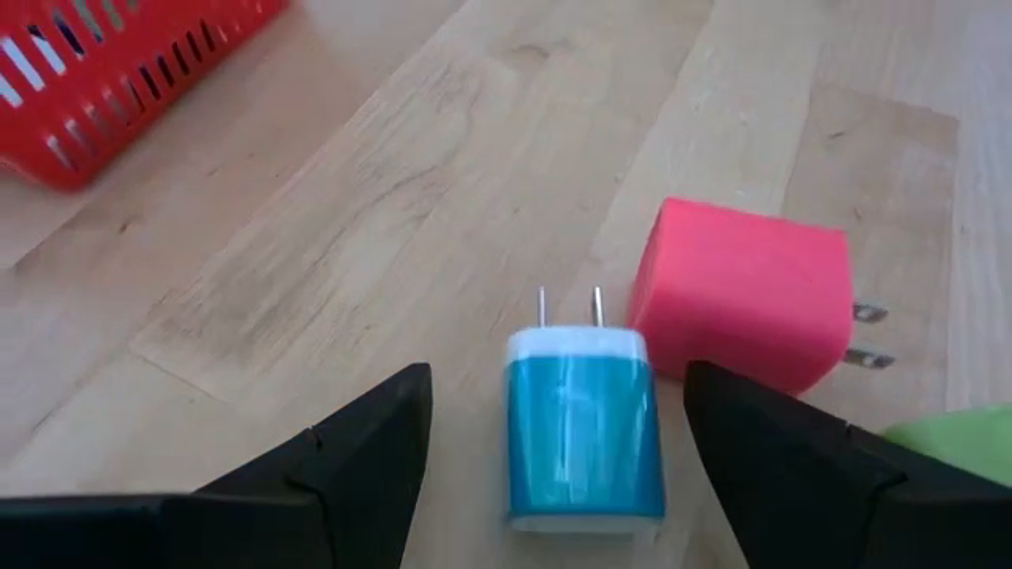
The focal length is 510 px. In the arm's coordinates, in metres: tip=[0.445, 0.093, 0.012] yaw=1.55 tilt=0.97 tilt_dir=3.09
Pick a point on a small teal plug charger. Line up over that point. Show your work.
Small teal plug charger: pixel (581, 402)
Going straight down, the gripper lands at: (557, 379)
Offset right in the image ≈ 0.002 m
Offset up in the image ≈ -0.012 m
Image right, in the arm's axes = (cos(yaw), sin(yaw)) = (cos(1.55), sin(1.55)) = (0.021, 1.000)
Image up, in the arm's axes = (-sin(yaw), cos(yaw)) = (-1.000, 0.021)
Move = offset right × image right + offset up × image up = 0.002 × (0.021, 1.000) + (-0.012) × (-1.000, 0.021) = (0.012, 0.002) m
Goal = tip + move = (0.445, 0.093) + (0.012, 0.002) = (0.457, 0.095) m
Length of the move = √(0.012² + 0.002²) = 0.012 m
Lined up before the move (within 0.02 m)? 0.012 < 0.02, so yes
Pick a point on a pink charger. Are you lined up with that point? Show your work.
Pink charger: pixel (743, 305)
Going straight down, the gripper lands at: (557, 379)
Offset right in the image ≈ 0.035 m
Offset up in the image ≈ 0.008 m
Image right, in the arm's axes = (cos(yaw), sin(yaw)) = (cos(1.55), sin(1.55)) = (0.021, 1.000)
Image up, in the arm's axes = (-sin(yaw), cos(yaw)) = (-1.000, 0.021)
Move = offset right × image right + offset up × image up = 0.035 × (0.021, 1.000) + 0.008 × (-1.000, 0.021) = (-0.007, 0.035) m
Goal = tip + move = (0.445, 0.093) + (-0.007, 0.035) = (0.438, 0.128) m
Length of the move = √((-0.007)² + 0.035²) = 0.036 m
Lined up (within 0.02 m)? 0.036 ≥ 0.02, so no
